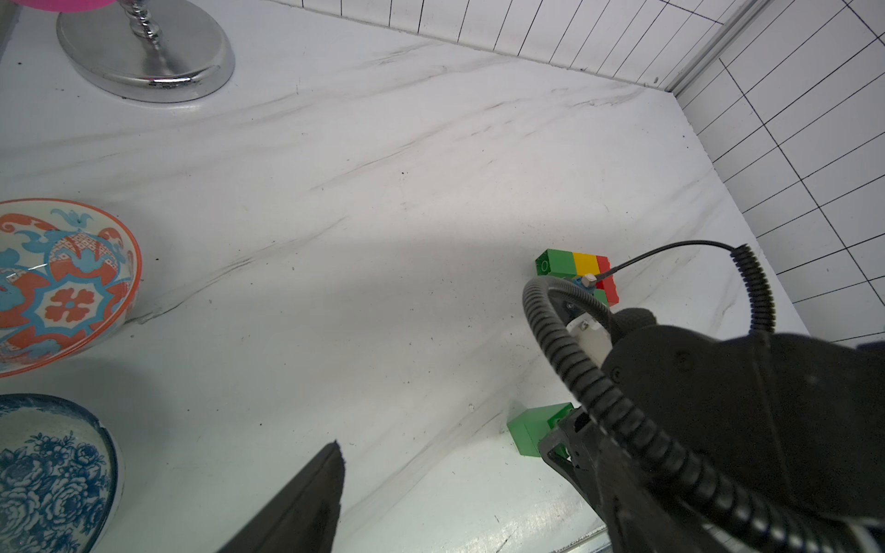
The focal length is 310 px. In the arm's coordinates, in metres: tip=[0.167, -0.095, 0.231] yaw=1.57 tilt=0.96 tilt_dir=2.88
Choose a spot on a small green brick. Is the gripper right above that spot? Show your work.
Small green brick: pixel (536, 421)
Where the gripper would land: (374, 443)
Offset right in the picture ≈ 0.135 m
Offset up in the picture ≈ 0.017 m
Picture right, in the arm's axes = (cos(yaw), sin(yaw)) = (cos(1.57), sin(1.57)) = (0.001, 1.000)
Picture up, in the arm's axes = (-sin(yaw), cos(yaw)) = (-1.000, 0.001)
Move = offset right × picture right + offset up × picture up = 0.135 × (0.001, 1.000) + 0.017 × (-1.000, 0.001) = (-0.017, 0.135) m
Goal = tip + move = (0.167, -0.095) + (-0.017, 0.135) = (0.150, 0.040) m
Distance to move = √((-0.017)² + 0.135²) = 0.136 m
Lined up (within 0.02 m)? 0.136 ≥ 0.02, so no
